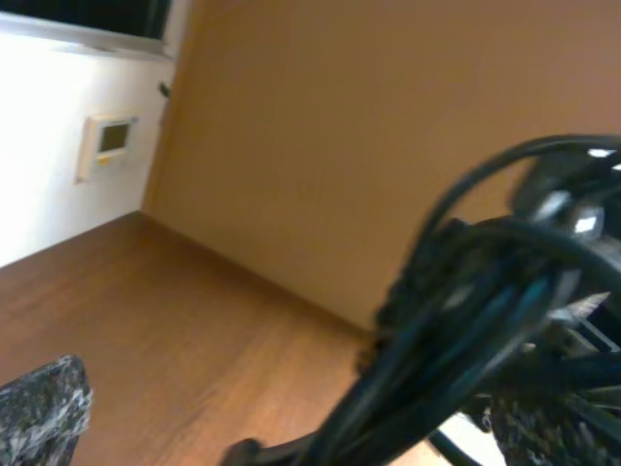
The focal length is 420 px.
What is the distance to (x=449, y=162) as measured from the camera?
82.2 centimetres

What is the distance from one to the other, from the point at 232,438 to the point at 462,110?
681 mm

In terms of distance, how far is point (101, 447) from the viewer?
19.97 inches

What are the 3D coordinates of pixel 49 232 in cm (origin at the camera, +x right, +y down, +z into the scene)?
(-48.7, -0.1, 76.6)

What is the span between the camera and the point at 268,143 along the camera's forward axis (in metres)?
0.910

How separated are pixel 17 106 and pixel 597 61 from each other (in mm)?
912

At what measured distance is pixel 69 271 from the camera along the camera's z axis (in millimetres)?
750

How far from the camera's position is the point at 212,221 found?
100.5cm

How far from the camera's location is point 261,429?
0.627m

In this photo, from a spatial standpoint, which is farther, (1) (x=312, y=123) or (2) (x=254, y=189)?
(2) (x=254, y=189)

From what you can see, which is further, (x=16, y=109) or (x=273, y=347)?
(x=273, y=347)

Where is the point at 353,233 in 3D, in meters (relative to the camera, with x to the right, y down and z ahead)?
(0.093, 0.001, 0.920)

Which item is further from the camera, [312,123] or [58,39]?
[312,123]

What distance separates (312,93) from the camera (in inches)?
33.54

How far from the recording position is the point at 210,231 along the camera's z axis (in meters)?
1.013

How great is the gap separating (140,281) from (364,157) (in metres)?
0.510

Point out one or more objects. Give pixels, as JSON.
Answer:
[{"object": "cords", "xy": [492, 298]}]

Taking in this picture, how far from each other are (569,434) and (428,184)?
80.8 centimetres
